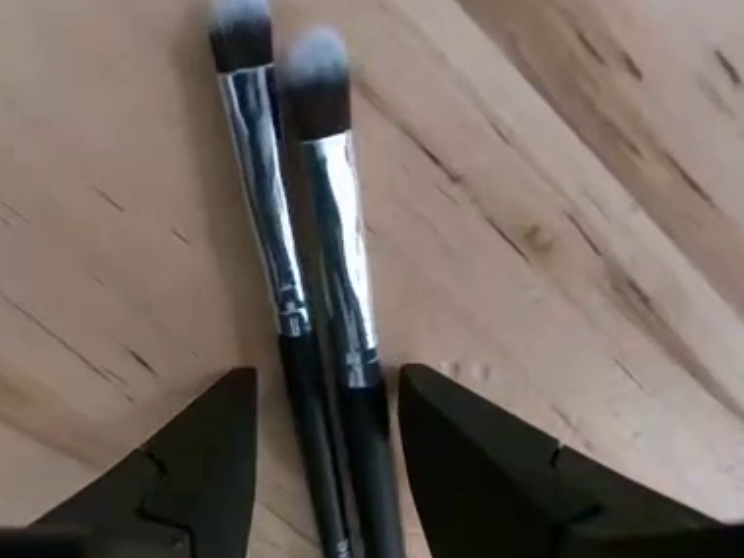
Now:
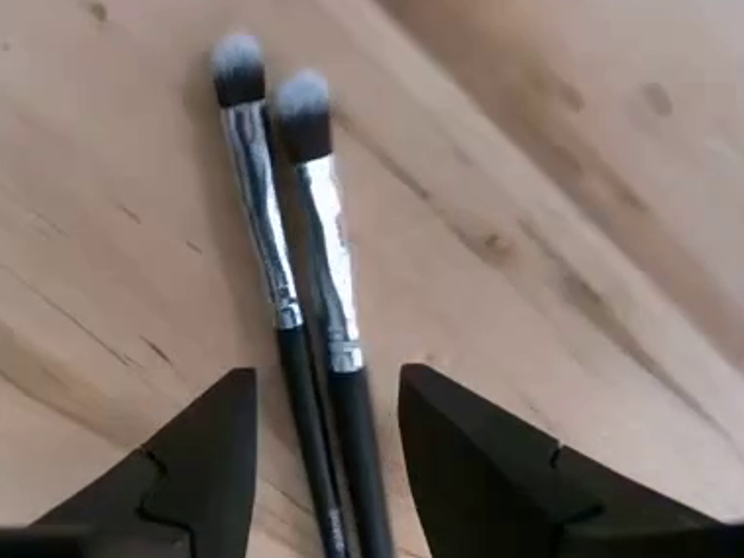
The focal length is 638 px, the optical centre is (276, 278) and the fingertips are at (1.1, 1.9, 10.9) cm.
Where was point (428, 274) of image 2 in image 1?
[458, 270]
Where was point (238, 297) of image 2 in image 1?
[236, 296]
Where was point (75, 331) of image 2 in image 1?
[43, 338]
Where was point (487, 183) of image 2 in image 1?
[529, 166]
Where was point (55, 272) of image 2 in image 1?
[18, 268]
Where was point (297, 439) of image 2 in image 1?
[301, 458]
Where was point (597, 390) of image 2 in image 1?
[641, 401]
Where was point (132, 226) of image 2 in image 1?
[112, 215]
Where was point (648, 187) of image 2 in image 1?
[714, 174]
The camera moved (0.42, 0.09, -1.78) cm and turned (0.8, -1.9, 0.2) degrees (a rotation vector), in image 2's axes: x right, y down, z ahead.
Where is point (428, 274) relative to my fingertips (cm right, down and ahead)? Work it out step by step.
Same point in image 1: (458, 270)
Lens distortion: small
Without the rotation = (458, 270) rotated by (-0.8, 1.9, -0.2) degrees = (481, 278)
Disparity in x = 481 - 428 = 53 px
Pixels from centre = 481 - 276 = 205 px
Depth = (focal length * move right - pixels from centre * move ahead) / disparity = (638 * 0.42 - 205 * (-1.78)) / 53 = (267.96 - (-364.9)) / 53 = 632.86 / 53 = 11.9 cm
Right of the camera = (x - centre x) * depth / focal length = (428 - 276) * 11.9 / 638 = 2.8 cm
Down from the camera = (y - centre y) * depth / focal length = (274 - 278) * 11.9 / 638 = -0.1 cm
From the fingertips = (right, down, depth) - fingertips = (2.8, -0.1, 11.9) - (1.1, 1.9, 10.9) = (1.7, -2.0, 1.0) cm
If I closed now, would that point be between the fingertips? no
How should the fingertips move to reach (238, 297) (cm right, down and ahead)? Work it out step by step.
Same point in image 1: (236, 296)
Lens distortion: small
Without the rotation = (236, 296) rotated by (-0.8, 1.9, -0.2) degrees = (257, 305)
Disparity in x = 257 - 238 = 19 px
Pixels from centre = 257 - 276 = -19 px
Depth = (focal length * move right - pixels from centre * move ahead) / disparity = (638 * 0.42 - (-19) * (-1.78)) / 19 = (267.96 - 33.82) / 19 = 234.14 / 19 = 12.3 cm
Right of the camera = (x - centre x) * depth / focal length = (238 - 276) * 12.3 / 638 = -0.7 cm
Down from the camera = (y - centre y) * depth / focal length = (297 - 278) * 12.3 / 638 = 0.4 cm
From the fingertips = (right, down, depth) - fingertips = (-0.7, 0.4, 12.3) - (1.1, 1.9, 10.9) = (-1.8, -1.5, 1.4) cm
If I closed now, would that point be between the fingertips? no
